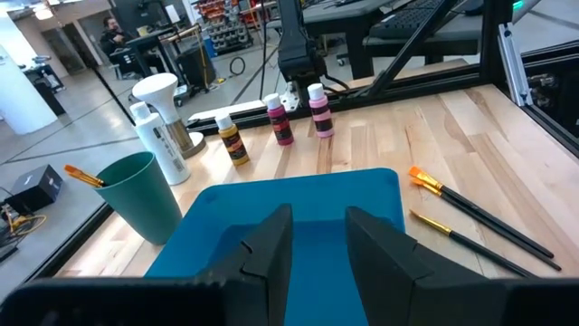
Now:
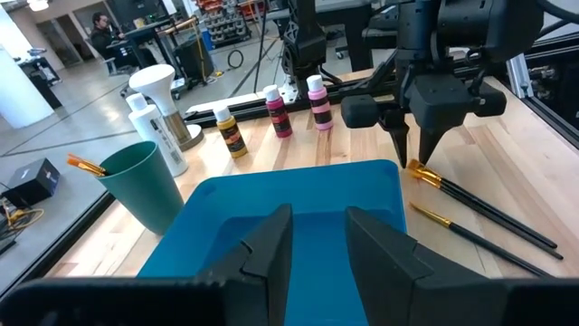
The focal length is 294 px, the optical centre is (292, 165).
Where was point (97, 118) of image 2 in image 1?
[100, 124]
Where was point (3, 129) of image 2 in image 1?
[6, 136]
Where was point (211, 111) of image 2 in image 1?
[213, 119]
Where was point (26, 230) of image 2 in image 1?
[28, 236]
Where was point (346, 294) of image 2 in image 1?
[347, 303]
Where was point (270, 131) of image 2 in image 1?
[271, 139]
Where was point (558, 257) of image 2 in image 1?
[556, 267]
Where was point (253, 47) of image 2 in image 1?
[255, 54]
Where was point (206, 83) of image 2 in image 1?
[208, 90]
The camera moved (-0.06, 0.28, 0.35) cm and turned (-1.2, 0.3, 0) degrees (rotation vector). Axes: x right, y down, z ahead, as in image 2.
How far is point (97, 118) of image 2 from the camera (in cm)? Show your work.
In image 1: (100, 124)
Lens distortion: small
Without the rotation = (100, 124) rotated by (1.2, -0.3, 0) degrees = (97, 118)
Parallax in x = 97 - 97 = 0 px, too small to triangulate
Estimated depth ~ 433.2 cm
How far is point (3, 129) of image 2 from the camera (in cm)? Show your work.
In image 1: (6, 136)
Lens distortion: small
Without the rotation = (6, 136) rotated by (1.2, -0.3, 0) degrees = (2, 130)
Parallax in x = 2 - 3 = -1 px, too small to triangulate
Estimated depth ~ 511.0 cm
